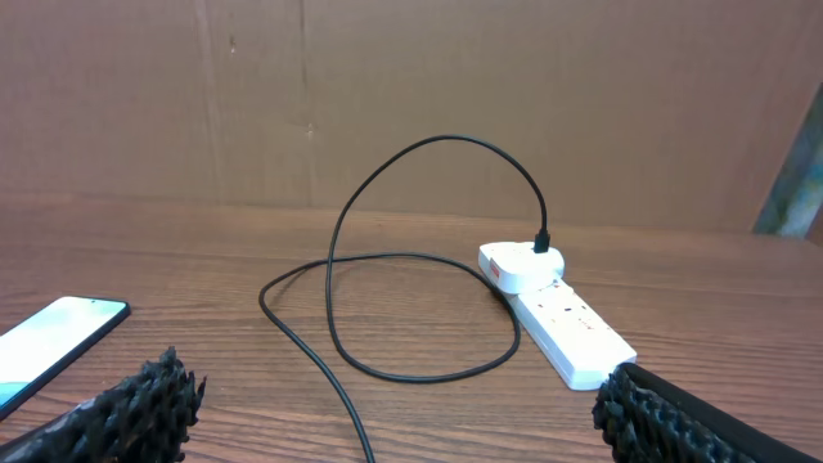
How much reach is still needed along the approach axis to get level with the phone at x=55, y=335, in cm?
21.1
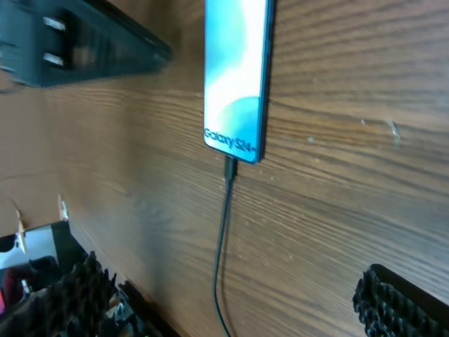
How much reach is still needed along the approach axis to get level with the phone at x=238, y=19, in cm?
19.2
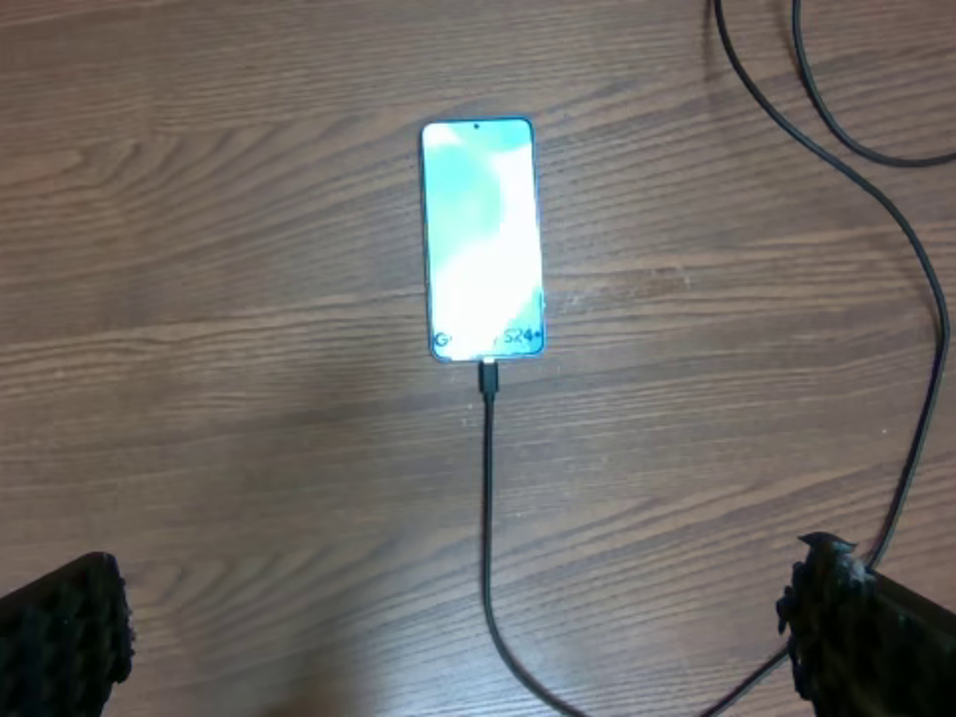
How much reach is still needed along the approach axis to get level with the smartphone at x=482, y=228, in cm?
35.0
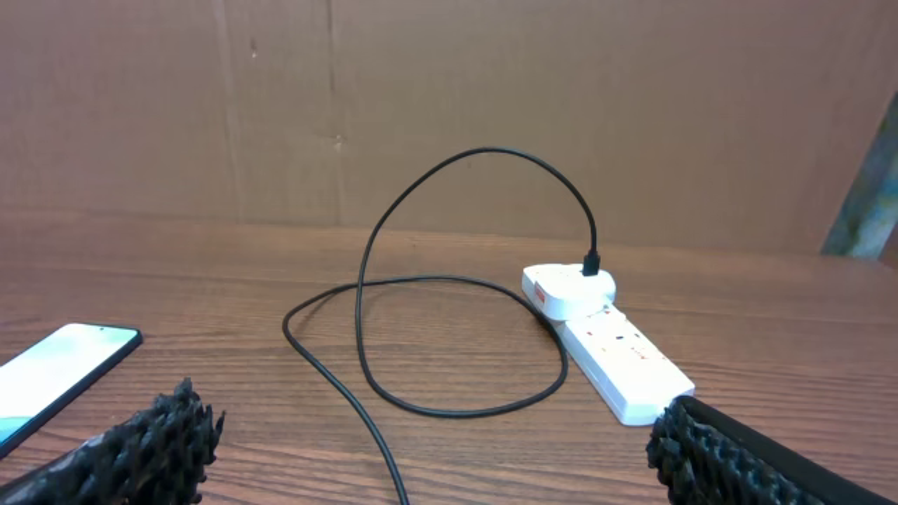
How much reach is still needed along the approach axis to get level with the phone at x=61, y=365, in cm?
21.1
